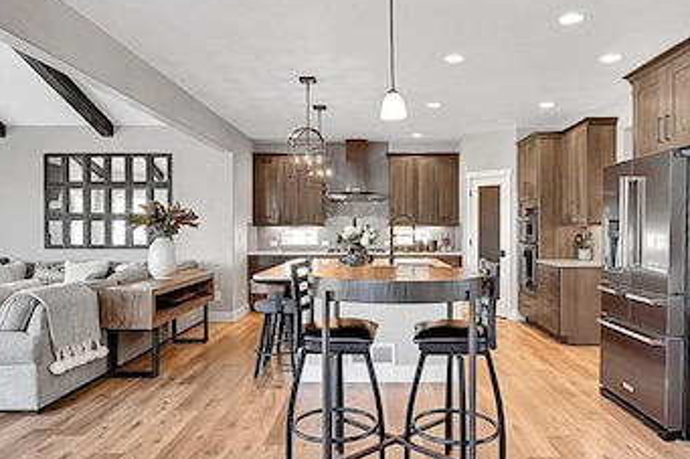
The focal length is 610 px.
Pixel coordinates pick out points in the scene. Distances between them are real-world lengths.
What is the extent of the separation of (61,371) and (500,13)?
154 inches

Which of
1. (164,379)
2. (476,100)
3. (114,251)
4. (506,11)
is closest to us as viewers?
(506,11)

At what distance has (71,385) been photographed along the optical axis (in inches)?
186

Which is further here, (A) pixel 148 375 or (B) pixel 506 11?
(A) pixel 148 375

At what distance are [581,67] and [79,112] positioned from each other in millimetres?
5798

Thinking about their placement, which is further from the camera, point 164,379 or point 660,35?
point 164,379

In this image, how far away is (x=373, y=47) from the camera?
4.68 metres

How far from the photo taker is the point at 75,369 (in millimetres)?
4778

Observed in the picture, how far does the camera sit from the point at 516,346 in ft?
21.0

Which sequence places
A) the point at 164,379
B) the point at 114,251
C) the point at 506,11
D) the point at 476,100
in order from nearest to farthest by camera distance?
the point at 506,11 < the point at 164,379 < the point at 476,100 < the point at 114,251

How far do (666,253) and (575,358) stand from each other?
98.7 inches

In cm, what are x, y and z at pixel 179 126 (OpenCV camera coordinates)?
(-166, -104, 624)

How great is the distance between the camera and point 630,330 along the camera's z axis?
405 cm

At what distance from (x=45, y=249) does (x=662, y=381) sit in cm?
776

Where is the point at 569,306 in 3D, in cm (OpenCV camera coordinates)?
(245, 84, 653)

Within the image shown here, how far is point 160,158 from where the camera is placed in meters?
8.45

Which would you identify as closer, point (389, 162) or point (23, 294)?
point (23, 294)

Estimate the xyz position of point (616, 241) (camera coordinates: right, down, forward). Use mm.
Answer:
(1971, 88, 4343)

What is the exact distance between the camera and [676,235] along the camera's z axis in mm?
3597

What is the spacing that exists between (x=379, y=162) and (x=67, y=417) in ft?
20.6

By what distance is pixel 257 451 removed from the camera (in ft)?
11.5

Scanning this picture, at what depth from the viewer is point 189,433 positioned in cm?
384

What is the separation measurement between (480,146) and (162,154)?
4446mm
